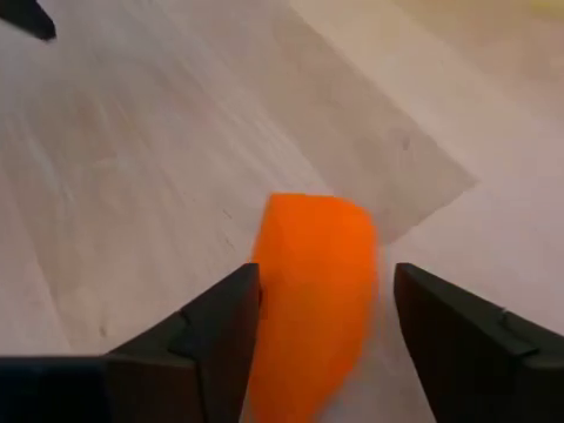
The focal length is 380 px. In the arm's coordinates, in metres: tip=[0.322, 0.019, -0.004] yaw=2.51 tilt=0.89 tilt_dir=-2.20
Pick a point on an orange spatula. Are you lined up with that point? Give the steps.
Orange spatula: pixel (316, 282)
Where the gripper would land, going straight down: (324, 282)
Offset right in the picture ≈ -0.002 m
Offset up in the picture ≈ 0.000 m
Picture right, in the arm's axes = (cos(yaw), sin(yaw)) = (cos(2.51), sin(2.51)) = (-0.807, 0.590)
Picture up, in the arm's axes = (-sin(yaw), cos(yaw)) = (-0.590, -0.807)
Move = offset right × picture right + offset up × picture up = -0.002 × (-0.807, 0.590) + 0.000 × (-0.590, -0.807) = (0.002, -0.001) m
Goal = tip + move = (0.322, 0.019) + (0.002, -0.001) = (0.324, 0.018) m
Distance to move = √(0.002² + (-0.001)²) = 0.002 m
Lined up (within 0.02 m)? 0.002 < 0.02, so yes
